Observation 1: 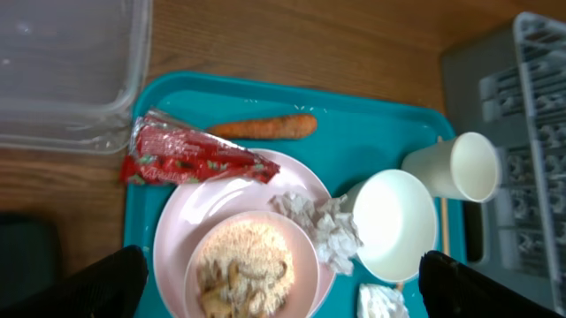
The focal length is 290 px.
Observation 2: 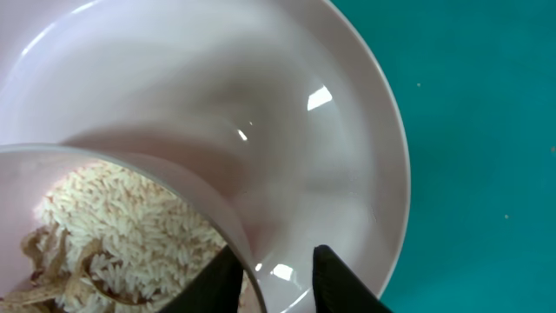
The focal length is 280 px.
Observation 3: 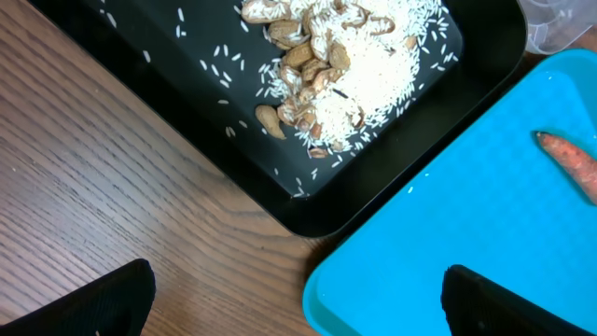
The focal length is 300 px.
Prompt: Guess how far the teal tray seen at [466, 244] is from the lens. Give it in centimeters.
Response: Roughly 27.0cm.

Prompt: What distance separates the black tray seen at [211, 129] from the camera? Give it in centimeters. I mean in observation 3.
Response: Roughly 19.3cm.

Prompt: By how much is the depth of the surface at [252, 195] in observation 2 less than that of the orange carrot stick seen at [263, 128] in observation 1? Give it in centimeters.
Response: 16.7cm.

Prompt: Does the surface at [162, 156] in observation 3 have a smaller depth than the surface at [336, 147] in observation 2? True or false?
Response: False.

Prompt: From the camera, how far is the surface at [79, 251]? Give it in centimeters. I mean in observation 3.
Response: Roughly 20.8cm.

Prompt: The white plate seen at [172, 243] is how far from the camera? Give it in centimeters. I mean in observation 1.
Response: Roughly 26.1cm.

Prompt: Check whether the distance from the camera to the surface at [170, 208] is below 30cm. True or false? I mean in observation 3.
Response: True.

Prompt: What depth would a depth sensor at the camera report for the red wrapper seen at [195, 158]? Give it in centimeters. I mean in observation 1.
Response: Roughly 24.6cm.

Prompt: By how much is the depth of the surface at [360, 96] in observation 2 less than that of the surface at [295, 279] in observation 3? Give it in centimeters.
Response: 13.4cm.

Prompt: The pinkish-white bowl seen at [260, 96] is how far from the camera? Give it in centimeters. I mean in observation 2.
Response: Roughly 11.6cm.

